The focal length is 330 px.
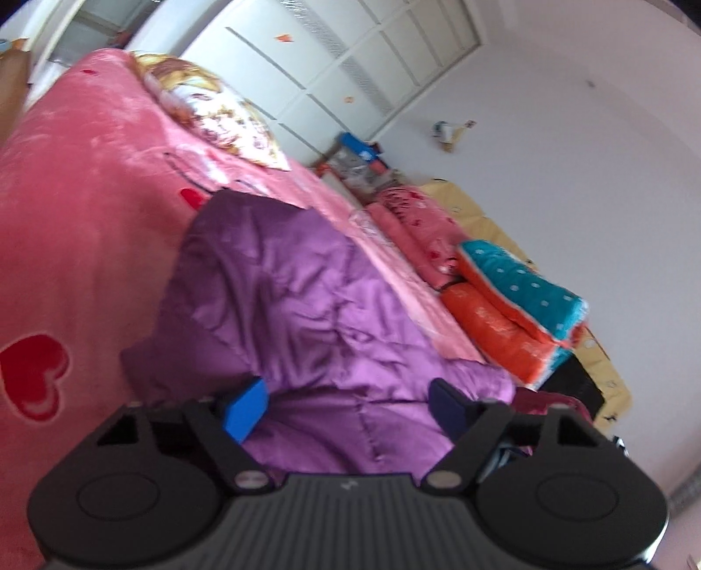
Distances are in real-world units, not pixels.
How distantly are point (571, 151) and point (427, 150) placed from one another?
101.7cm

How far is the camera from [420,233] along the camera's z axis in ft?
4.841

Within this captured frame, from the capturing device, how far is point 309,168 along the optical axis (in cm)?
224.6

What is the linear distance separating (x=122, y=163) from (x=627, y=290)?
2059 mm

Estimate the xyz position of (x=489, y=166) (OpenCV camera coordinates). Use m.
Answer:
(0.909, -0.908, 1.828)

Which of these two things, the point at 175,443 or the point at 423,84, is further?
the point at 423,84

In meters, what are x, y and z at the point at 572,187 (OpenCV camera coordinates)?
(1.355, -0.730, 1.534)

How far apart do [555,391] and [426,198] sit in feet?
3.659

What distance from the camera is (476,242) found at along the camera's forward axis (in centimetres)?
134.2

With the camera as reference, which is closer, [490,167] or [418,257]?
[418,257]

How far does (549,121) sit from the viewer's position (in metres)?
1.613

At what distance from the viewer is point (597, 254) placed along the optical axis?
56.30 inches

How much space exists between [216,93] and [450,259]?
1164mm

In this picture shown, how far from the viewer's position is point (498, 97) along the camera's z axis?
1.810 m

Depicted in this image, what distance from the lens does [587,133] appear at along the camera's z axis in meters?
1.462

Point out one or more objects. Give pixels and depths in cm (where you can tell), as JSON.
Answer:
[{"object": "large purple padded jacket", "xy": [298, 307]}, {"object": "pink bed cover", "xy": [79, 210], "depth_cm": 16.9}, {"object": "patterned pillow", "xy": [218, 118], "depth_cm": 44.8}]

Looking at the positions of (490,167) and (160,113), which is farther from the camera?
(490,167)

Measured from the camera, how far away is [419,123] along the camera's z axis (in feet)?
6.953
